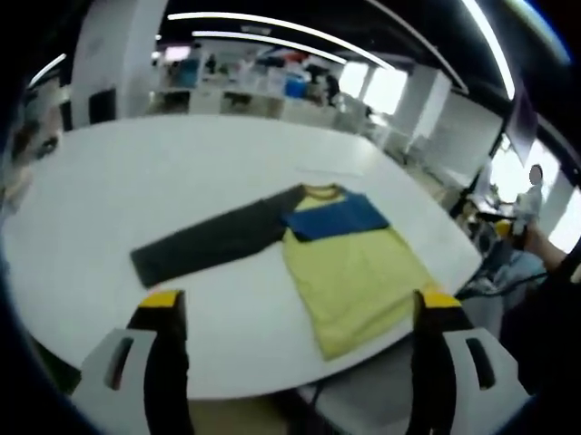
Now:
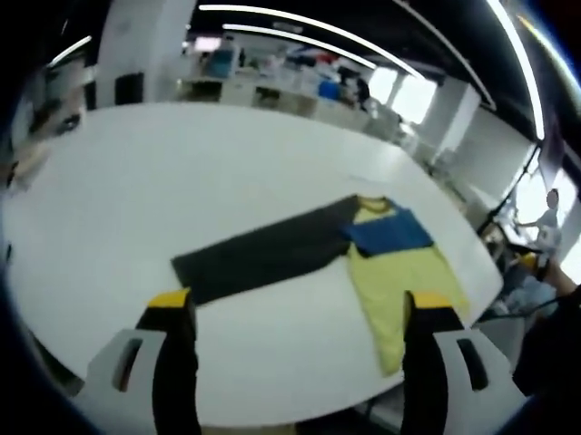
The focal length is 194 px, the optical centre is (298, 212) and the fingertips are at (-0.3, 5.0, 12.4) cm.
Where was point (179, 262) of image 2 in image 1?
[136, 254]
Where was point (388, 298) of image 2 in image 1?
[328, 282]
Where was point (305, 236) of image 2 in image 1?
[243, 225]
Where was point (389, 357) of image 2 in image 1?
[327, 341]
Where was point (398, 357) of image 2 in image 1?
[340, 341]
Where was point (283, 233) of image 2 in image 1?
[224, 224]
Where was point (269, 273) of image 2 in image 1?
[208, 259]
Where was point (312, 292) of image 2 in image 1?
[248, 276]
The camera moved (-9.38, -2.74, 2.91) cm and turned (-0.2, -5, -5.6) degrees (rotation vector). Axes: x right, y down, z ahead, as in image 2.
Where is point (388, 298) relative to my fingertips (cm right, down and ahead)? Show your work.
Same point in image 1: (328, 282)
Lens distortion: too large to triangulate
Estimated depth ≈ 30.2 cm
Right of the camera ≈ 16.5 cm
Down from the camera ≈ 15.8 cm
From the fingertips = (right, down, depth) - fingertips = (16.5, 15.8, 30.2) - (-0.3, 5.0, 12.4) = (16.8, 10.8, 17.8) cm
Between the fingers? no
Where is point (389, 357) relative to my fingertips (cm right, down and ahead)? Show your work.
Same point in image 1: (327, 341)
Lens distortion: too large to triangulate
Estimated depth ≈ 21.4 cm
Right of the camera ≈ 14.4 cm
Down from the camera ≈ 22.9 cm
From the fingertips = (right, down, depth) - fingertips = (14.4, 22.9, 21.4) - (-0.3, 5.0, 12.4) = (14.7, 17.9, 9.0) cm
Between the fingers? no
